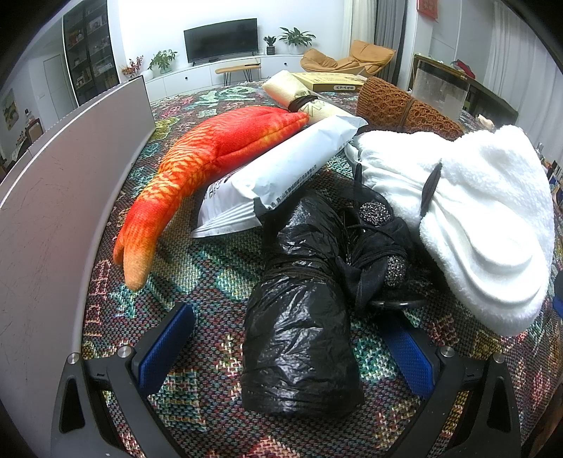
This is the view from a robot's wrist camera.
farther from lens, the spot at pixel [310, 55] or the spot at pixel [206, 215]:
the spot at pixel [310, 55]
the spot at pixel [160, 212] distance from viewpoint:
0.106 metres
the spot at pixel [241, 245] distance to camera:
0.135 metres
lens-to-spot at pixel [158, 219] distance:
0.105 metres
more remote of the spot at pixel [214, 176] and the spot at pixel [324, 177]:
the spot at pixel [324, 177]
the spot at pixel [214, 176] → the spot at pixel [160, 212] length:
0.043 metres
